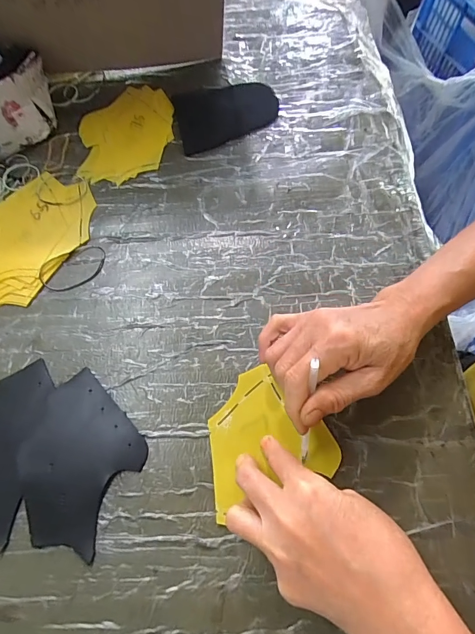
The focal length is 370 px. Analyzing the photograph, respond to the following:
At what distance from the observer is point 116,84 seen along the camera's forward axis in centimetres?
48.4

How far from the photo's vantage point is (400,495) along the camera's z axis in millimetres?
290

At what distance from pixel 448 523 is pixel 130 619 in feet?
0.808

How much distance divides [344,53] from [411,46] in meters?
0.368

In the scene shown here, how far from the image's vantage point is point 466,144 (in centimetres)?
72.6

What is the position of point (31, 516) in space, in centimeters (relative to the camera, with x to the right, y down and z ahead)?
(-16.8, 16.2, 30.3)

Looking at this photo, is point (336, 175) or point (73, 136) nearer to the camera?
point (336, 175)

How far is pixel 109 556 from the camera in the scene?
0.291m

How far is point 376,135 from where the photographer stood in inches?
16.71

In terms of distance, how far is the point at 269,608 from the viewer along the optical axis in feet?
0.885

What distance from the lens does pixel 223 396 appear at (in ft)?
1.094

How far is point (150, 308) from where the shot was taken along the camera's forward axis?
14.55 inches

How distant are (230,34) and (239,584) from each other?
0.625 m

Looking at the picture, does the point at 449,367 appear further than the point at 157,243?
No

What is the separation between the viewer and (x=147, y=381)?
34.3cm

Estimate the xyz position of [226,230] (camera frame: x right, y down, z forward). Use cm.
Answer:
(-1.2, -9.2, 39.7)

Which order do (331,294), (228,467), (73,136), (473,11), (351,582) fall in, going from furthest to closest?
(473,11)
(73,136)
(331,294)
(228,467)
(351,582)

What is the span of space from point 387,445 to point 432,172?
2.358 feet

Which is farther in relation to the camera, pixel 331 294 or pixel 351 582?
pixel 331 294

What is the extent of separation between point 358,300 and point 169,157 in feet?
0.895

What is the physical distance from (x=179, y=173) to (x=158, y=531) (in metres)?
0.361

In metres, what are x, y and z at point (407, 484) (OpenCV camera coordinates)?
(0.133, 0.132, 0.292)

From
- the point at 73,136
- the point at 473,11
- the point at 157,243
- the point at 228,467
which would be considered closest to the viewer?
the point at 228,467
